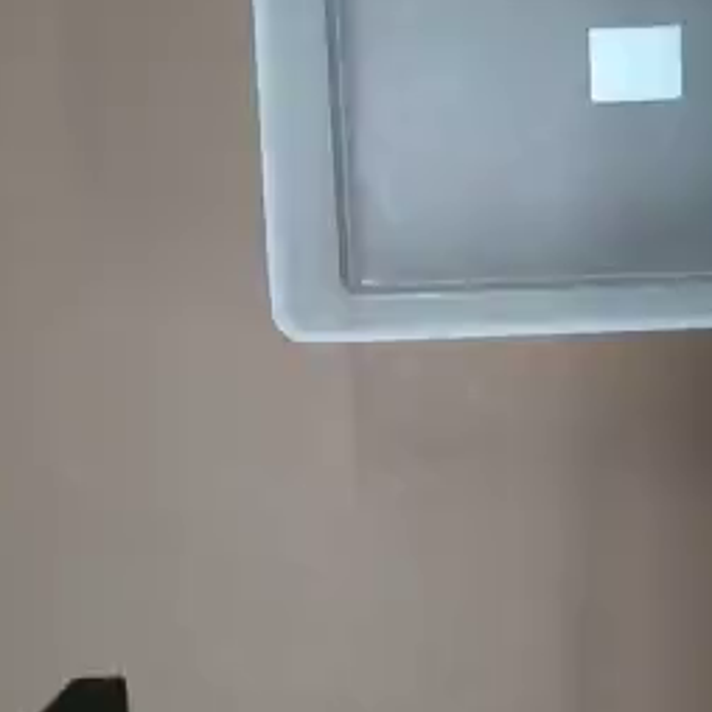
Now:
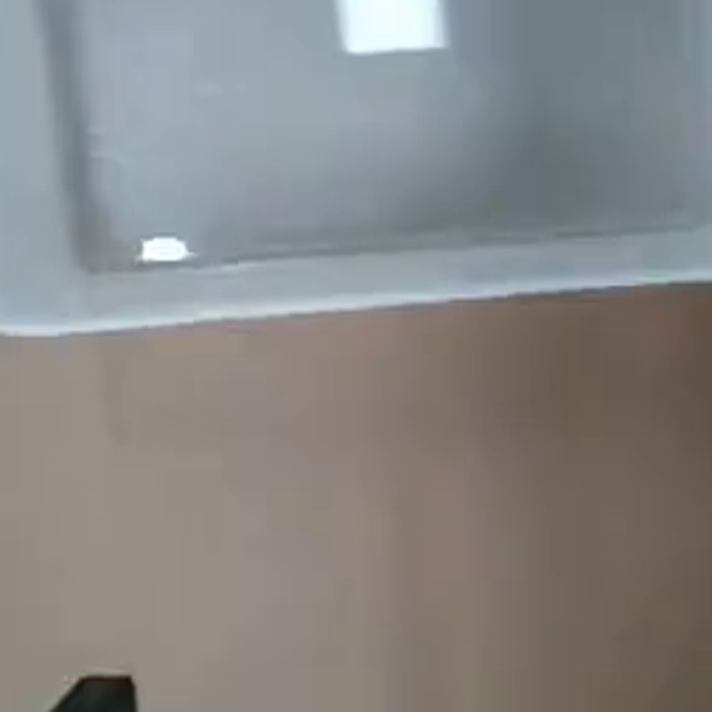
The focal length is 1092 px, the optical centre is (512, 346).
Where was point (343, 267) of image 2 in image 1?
[581, 297]
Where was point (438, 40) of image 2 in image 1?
[676, 93]
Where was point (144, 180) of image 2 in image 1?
[402, 212]
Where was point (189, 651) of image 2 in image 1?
[409, 646]
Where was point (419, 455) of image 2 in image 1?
[633, 478]
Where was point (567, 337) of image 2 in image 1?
out of view
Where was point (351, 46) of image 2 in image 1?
[595, 96]
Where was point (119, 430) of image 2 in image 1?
[362, 436]
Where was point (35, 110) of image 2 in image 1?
[317, 145]
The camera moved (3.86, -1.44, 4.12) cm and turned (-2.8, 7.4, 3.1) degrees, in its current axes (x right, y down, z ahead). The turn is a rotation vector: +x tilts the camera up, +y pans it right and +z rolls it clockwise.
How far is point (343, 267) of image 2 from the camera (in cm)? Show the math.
Same point in image 1: (581, 297)
Lens distortion: small
Without the rotation = (581, 297) rotated by (2.8, -7.4, -3.1) degrees = (436, 243)
Parallax in x = 436 - 343 = 93 px
Pixels from centre = 436 - 512 = -76 px
Depth = (focal length * move right - pixels from centre * move ahead) / parallax = (1092 * 3.86 - (-76) * 4.12) / 93 = (4215.12 - (-313.12)) / 93 = 4528.24 / 93 = 48.7 cm
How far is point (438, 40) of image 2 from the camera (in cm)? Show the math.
Same point in image 1: (676, 93)
Lens distortion: small
Without the rotation = (676, 93) rotated by (2.8, -7.4, -3.1) degrees = (520, 34)
Parallax in x = 520 - 438 = 82 px
Pixels from centre = 520 - 512 = 8 px
Depth = (focal length * move right - pixels from centre * move ahead) / parallax = (1092 * 3.86 - 8 * 4.12) / 82 = (4215.12 - 32.96) / 82 = 4182.16 / 82 = 51.0 cm
